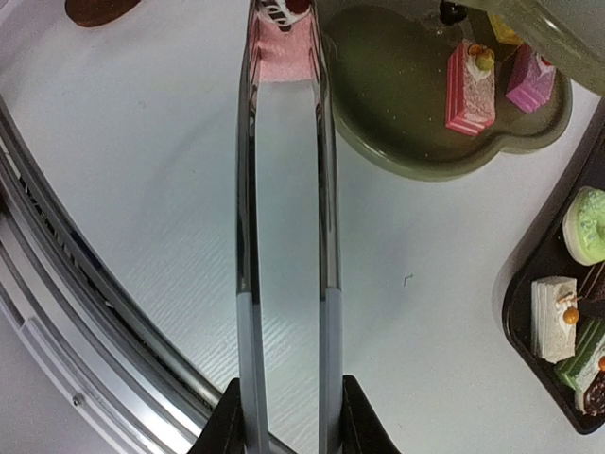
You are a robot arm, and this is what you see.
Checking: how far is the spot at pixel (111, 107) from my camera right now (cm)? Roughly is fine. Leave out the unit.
23

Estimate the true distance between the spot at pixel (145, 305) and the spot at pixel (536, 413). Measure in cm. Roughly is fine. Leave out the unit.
37

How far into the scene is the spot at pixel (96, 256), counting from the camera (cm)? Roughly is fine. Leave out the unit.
23

